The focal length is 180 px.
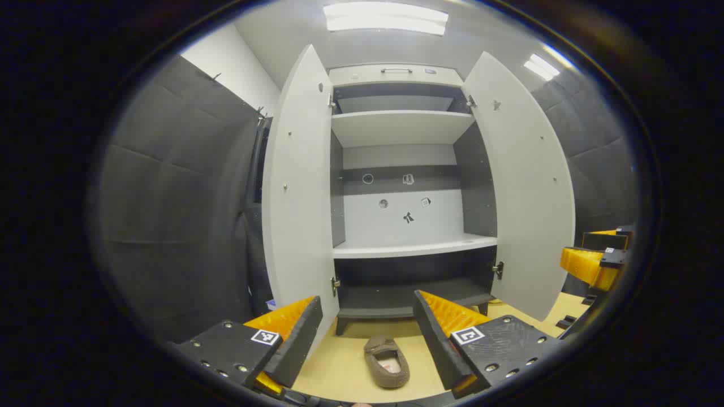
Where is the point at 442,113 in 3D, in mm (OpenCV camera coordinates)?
(281, -369, 516)

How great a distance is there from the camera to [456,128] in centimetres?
59.6

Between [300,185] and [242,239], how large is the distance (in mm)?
985

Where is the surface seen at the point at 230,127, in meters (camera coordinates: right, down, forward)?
(-0.983, -0.666, 0.957)

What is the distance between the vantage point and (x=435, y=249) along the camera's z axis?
43.0cm

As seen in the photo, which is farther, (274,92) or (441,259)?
(274,92)

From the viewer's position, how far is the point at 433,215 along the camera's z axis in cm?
73.9

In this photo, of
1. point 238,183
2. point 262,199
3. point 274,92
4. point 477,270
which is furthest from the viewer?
point 274,92

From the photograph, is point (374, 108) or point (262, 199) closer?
point (262, 199)

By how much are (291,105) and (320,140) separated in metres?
0.169

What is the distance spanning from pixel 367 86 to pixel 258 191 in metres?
1.030

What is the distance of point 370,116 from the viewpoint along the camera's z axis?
0.554m

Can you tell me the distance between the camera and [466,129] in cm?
58.6

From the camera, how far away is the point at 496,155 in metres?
0.395

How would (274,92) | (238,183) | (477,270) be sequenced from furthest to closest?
(274,92), (238,183), (477,270)

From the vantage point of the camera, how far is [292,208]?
11.07 inches

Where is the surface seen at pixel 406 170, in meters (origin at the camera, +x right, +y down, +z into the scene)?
(0.197, -0.178, 0.765)

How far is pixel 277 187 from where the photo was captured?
0.776 ft

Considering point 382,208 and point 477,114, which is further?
point 382,208

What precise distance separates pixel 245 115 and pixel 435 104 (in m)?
1.465

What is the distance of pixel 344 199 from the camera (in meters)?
0.778

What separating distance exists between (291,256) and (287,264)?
17 mm

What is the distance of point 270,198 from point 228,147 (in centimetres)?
120.1
